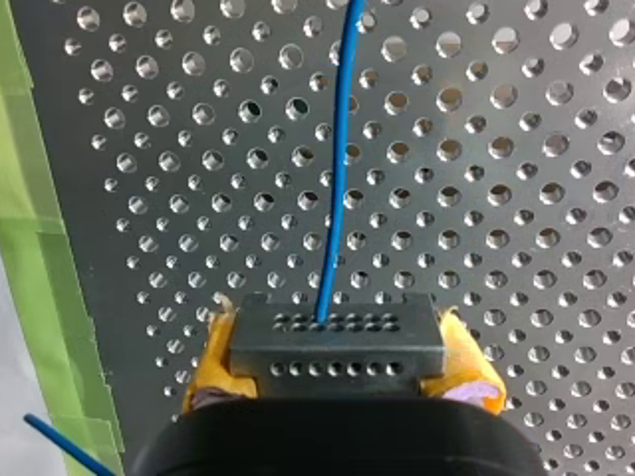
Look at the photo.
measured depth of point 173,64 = 243 millimeters
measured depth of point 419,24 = 222 millimeters
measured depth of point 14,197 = 285 millimeters
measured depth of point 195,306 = 297 millimeters
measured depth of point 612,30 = 212 millimeters
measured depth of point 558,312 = 265 millimeters
